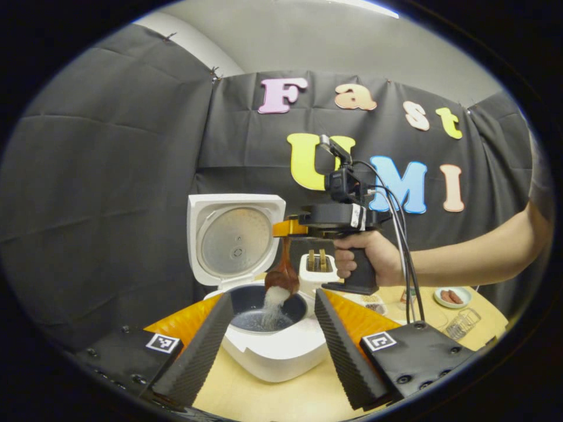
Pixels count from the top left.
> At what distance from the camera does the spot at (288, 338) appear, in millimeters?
around 275 mm
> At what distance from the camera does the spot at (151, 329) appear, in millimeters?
around 65 mm
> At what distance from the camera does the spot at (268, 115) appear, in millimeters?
around 956 mm
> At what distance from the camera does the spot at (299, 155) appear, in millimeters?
around 936 mm
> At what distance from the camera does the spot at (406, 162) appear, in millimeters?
around 848 mm
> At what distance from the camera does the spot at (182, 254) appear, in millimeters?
around 887 mm
